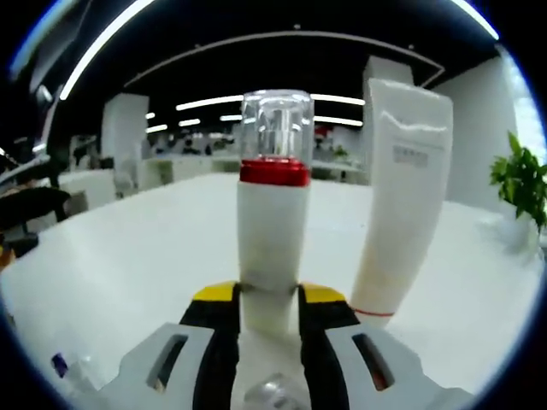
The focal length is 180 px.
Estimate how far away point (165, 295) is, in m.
0.145
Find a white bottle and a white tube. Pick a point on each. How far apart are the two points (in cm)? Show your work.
White bottle: pixel (278, 117), depth ≈ 8.3 cm
White tube: pixel (411, 115), depth ≈ 7.0 cm
Offset across the image ≈ 7.7 cm
Depth offset = 8.3 − 7.0 = 1.3 cm
Total distance = √(offset across the image² + depth offset²) = √(7.7² + 1.3²) = 7.8 cm
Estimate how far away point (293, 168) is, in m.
0.091
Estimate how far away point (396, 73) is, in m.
1.648
